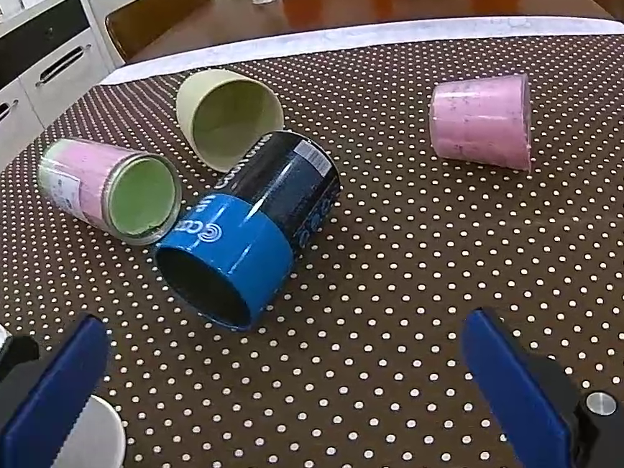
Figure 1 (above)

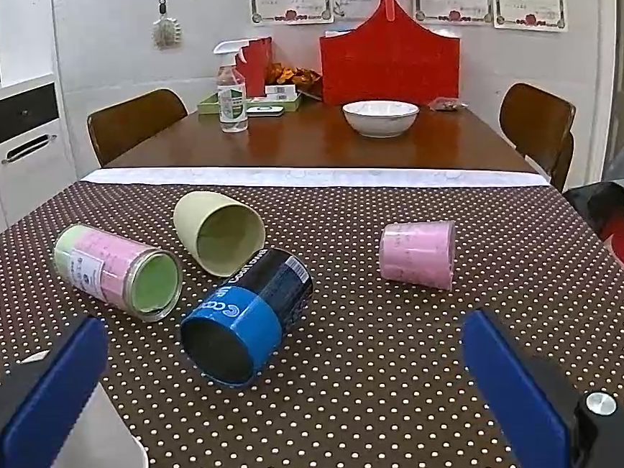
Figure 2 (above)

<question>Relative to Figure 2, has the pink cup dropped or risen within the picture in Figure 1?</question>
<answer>Risen.</answer>
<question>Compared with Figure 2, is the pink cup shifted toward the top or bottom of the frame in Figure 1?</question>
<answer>Top.</answer>
